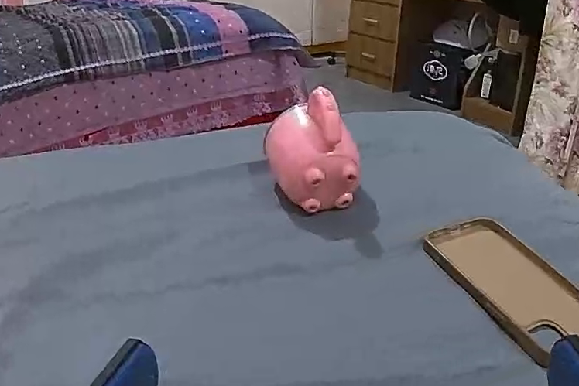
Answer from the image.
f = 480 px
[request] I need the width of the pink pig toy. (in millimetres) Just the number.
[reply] 71
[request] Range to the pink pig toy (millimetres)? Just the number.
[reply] 380
